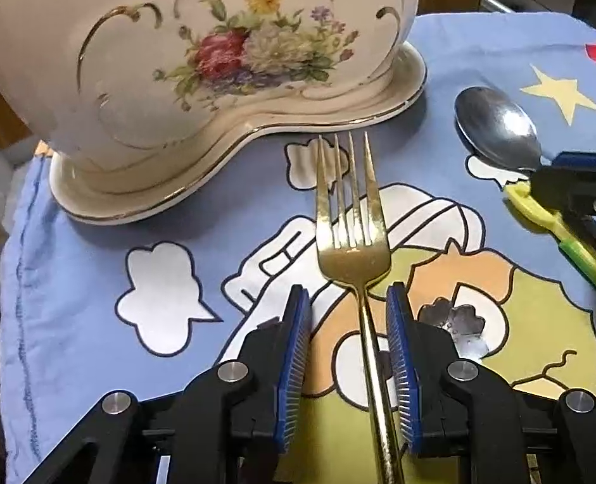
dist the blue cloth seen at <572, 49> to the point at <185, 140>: 10.5 in.
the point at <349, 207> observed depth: 6.0 in.
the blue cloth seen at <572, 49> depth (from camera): 8.0 in.
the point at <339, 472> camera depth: 4.0 in.
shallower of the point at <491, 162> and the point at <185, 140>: The point at <185, 140>.
